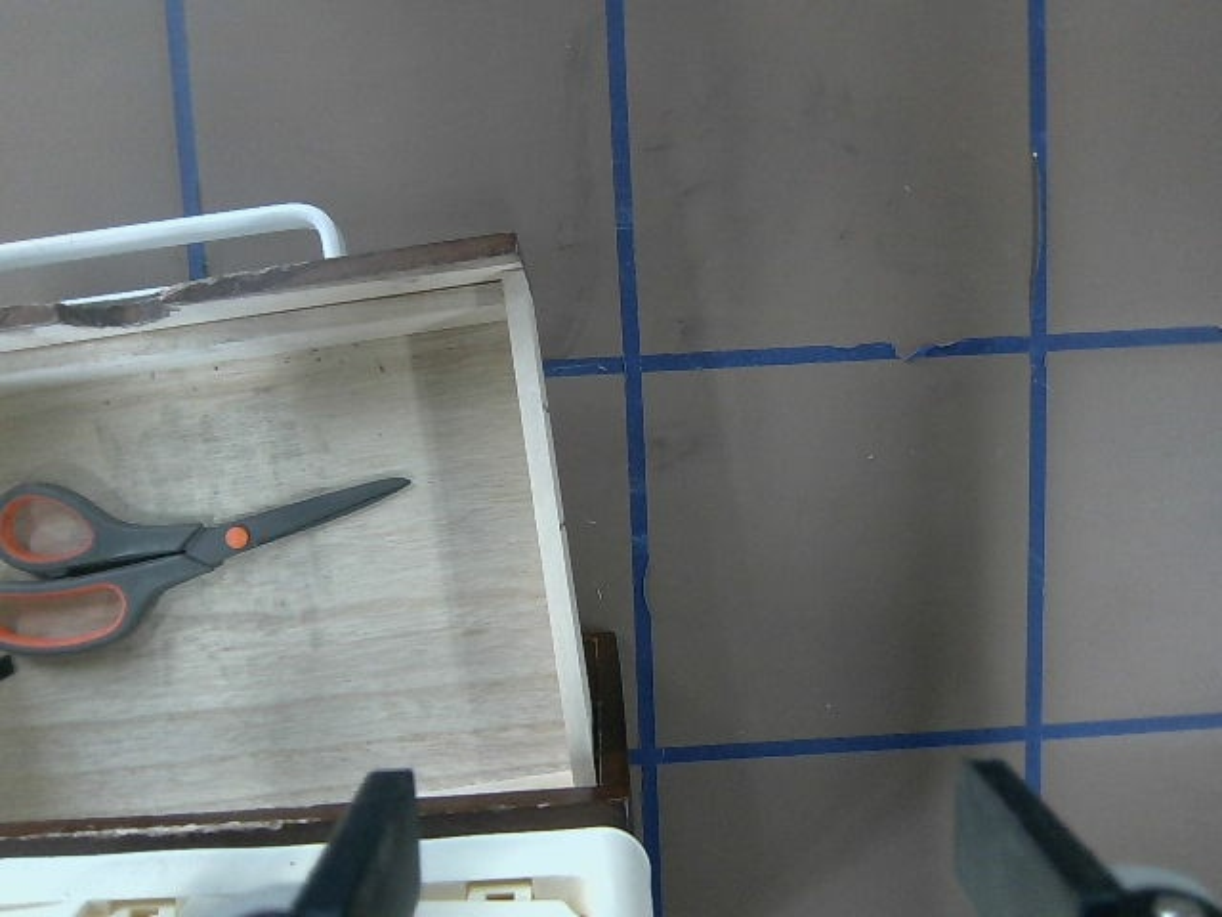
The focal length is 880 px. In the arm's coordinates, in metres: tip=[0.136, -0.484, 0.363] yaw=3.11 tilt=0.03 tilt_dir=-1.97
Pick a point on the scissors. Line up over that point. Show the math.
Scissors: pixel (104, 568)
Going straight down, the gripper lands at: (630, 519)
Offset right in the picture ≈ -0.240 m
Offset up in the picture ≈ -0.002 m
Picture right, in the arm's axes = (cos(yaw), sin(yaw)) = (cos(3.11), sin(3.11)) = (-1.000, 0.032)
Picture up, in the arm's axes = (-sin(yaw), cos(yaw)) = (-0.032, -1.000)
Move = offset right · picture right + offset up · picture up = -0.240 · (-1.000, 0.032) + (-0.002) · (-0.032, -1.000) = (0.240, -0.006) m
Goal = tip + move = (0.136, -0.484) + (0.240, -0.006) = (0.376, -0.490) m
Length of the move = √(0.240² + (-0.006)²) = 0.240 m
Lined up to begin with (within 0.02 m)? 0.240 ≥ 0.02, so no
